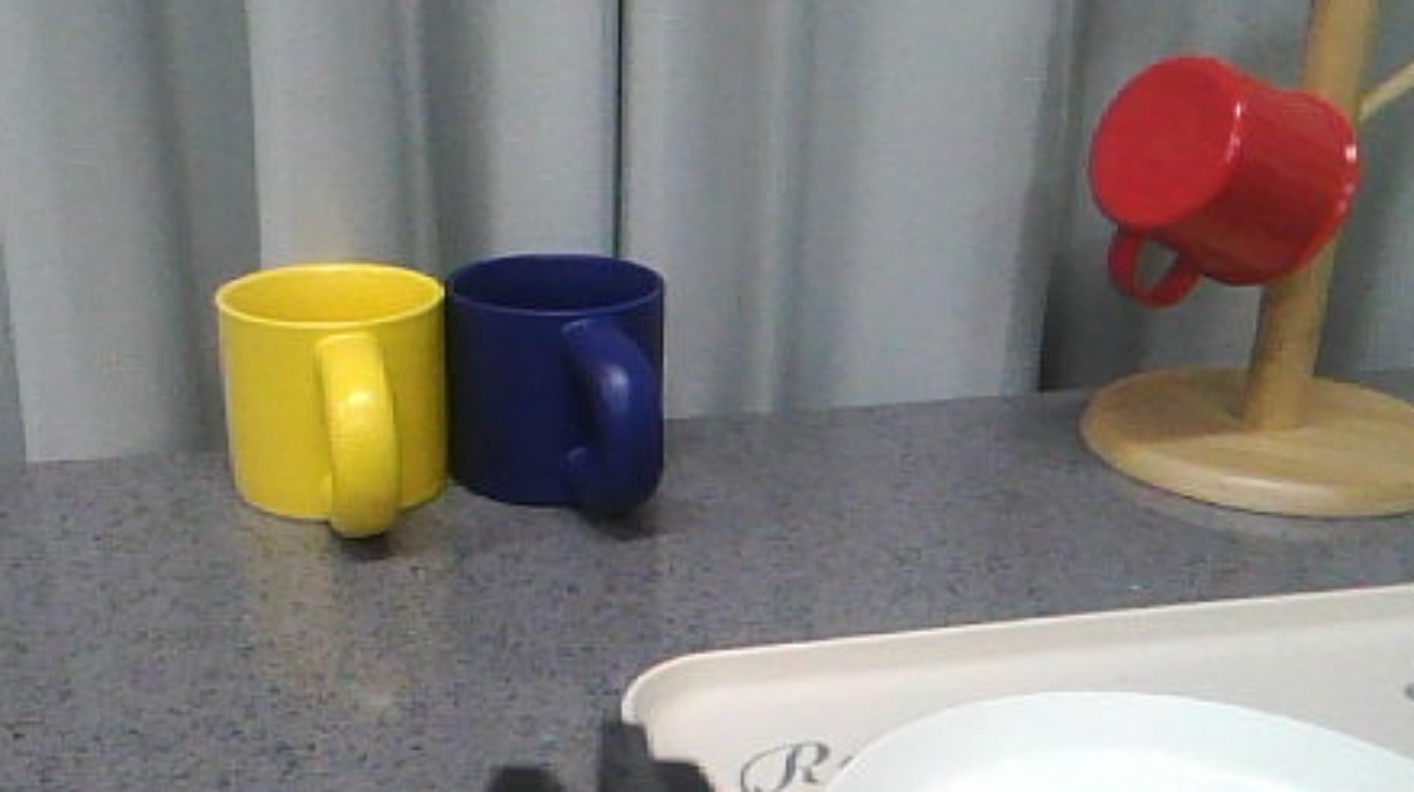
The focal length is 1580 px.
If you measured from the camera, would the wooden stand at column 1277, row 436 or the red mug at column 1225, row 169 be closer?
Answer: the red mug
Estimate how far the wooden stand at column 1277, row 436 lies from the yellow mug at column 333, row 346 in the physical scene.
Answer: ~38.9 centimeters
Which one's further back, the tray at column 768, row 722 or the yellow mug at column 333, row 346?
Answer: the yellow mug
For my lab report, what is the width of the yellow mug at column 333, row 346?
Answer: ~8.4 centimeters
